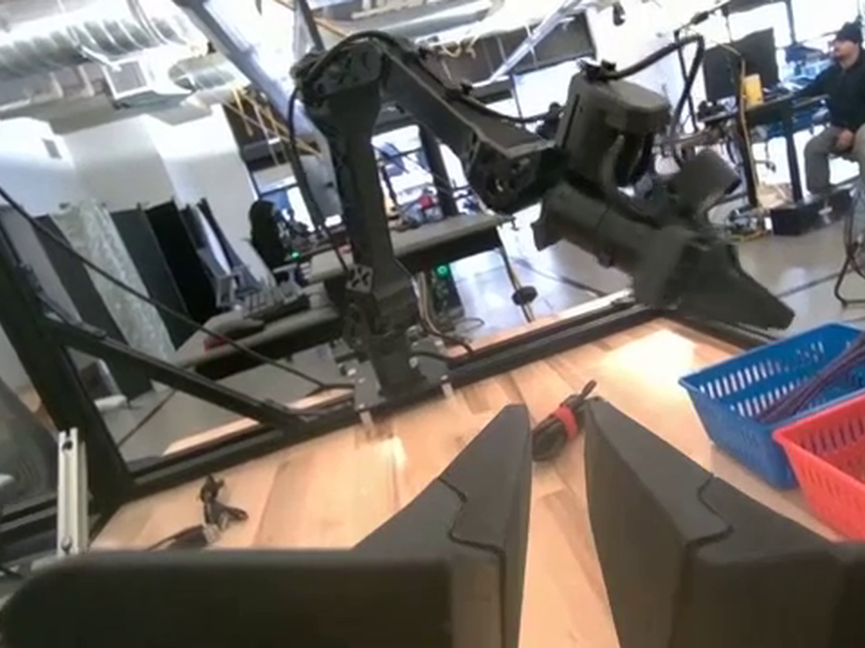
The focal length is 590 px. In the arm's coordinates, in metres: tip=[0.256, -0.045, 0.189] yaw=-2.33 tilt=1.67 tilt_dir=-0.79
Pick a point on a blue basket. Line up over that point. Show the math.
Blue basket: pixel (737, 386)
Spot straight below the gripper: below the picture
Offset right in the picture ~ 0.144 m
Offset up in the picture ~ 0.348 m
Picture right, in the arm's axes = (cos(yaw), sin(yaw)) = (cos(-2.33), sin(-2.33)) = (-0.688, -0.725)
Picture up, in the arm's axes = (-sin(yaw), cos(yaw)) = (0.725, -0.688)
Move = offset right * picture right + offset up * picture up = 0.144 * (-0.688, -0.725) + 0.348 * (0.725, -0.688) = (0.153, -0.344) m
Target = tip + move = (0.256, -0.045) + (0.153, -0.344) = (0.409, -0.389) m
Length of the move = sqrt(0.153**2 + (-0.344)**2) = 0.376 m
Lined up before the move (within 0.02 m)? 0.376 >= 0.02, so no
